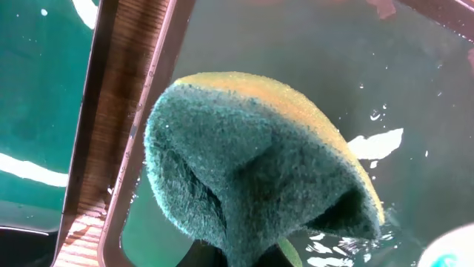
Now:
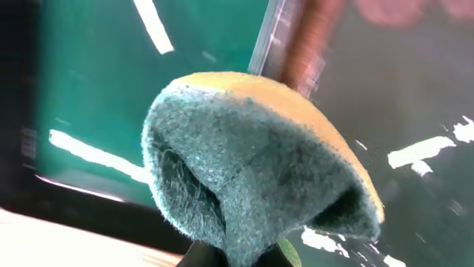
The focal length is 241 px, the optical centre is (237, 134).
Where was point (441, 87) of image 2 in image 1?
[311, 69]
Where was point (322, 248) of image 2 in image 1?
hidden
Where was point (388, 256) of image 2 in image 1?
hidden
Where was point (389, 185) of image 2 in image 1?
hidden
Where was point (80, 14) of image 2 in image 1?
out of view
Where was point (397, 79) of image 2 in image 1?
[267, 59]
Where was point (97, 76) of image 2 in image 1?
out of view
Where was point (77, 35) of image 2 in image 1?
out of view
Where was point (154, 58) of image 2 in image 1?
out of view
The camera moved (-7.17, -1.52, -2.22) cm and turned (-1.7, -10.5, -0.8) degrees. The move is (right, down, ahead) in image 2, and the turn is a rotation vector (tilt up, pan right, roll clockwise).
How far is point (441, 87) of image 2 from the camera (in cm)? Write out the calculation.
In image 1: (311, 69)
Lens distortion: small
With the camera's turn undone = (311, 69) rotated by (1.7, 10.5, 0.8) degrees = (365, 57)
Shift in x = 365 − 441 = -76 px
Pixels from centre = 365 − 237 = 128 px
Depth = (focal length × move right − pixels from centre × move ahead) / shift = (241 × (-7.17) − 128 × (-2.22)) / (-76) = (-1727.97 − (-284.16)) / (-76) = -1443.81 / (-76) = 19.0 cm
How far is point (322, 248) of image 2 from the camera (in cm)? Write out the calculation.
In image 1: hidden, so can't triangulate
Estimated depth ≈ 23.5 cm
